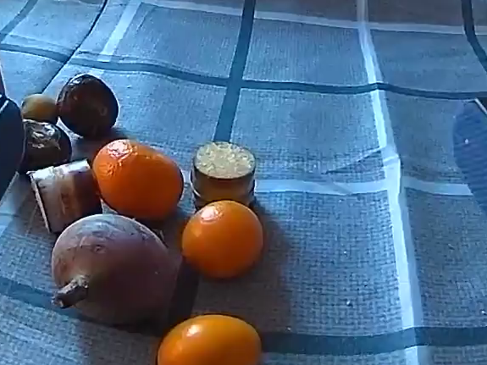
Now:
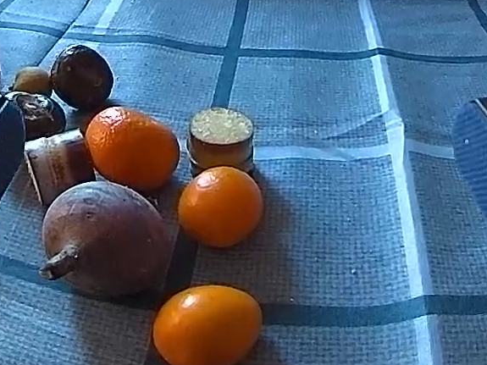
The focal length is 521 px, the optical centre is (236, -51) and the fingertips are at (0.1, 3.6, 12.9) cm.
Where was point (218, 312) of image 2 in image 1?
[220, 340]
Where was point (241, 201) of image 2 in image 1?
[243, 233]
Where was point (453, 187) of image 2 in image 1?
[447, 224]
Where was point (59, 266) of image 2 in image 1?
[70, 296]
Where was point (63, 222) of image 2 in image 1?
[73, 253]
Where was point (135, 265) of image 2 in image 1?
[141, 295]
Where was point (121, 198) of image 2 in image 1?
[129, 231]
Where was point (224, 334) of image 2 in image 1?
[224, 360]
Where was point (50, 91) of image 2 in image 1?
[56, 119]
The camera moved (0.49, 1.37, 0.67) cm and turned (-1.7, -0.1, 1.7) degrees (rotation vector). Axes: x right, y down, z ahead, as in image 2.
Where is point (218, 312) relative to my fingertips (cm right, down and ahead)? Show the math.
Same point in image 1: (220, 340)
Lens distortion: too large to triangulate
Estimated depth: about 15.1 cm
Right of the camera: about -0.6 cm
Down from the camera: about 12.8 cm
Offset = (right, down, depth) - fingertips = (-0.6, 12.8, 15.1) - (0.1, 3.6, 12.9) = (-0.7, 9.2, 2.2) cm
Would closing now pinch that exact spot? no
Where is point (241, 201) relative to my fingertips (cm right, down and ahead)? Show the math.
Same point in image 1: (243, 233)
Lens distortion: too large to triangulate
Estimated depth: about 20.9 cm
Right of the camera: about 0.2 cm
Down from the camera: about 11.0 cm
Offset = (right, down, depth) - fingertips = (0.2, 11.0, 20.9) - (0.1, 3.6, 12.9) = (0.1, 7.4, 8.0) cm
Would closing now pinch that exact spot? no
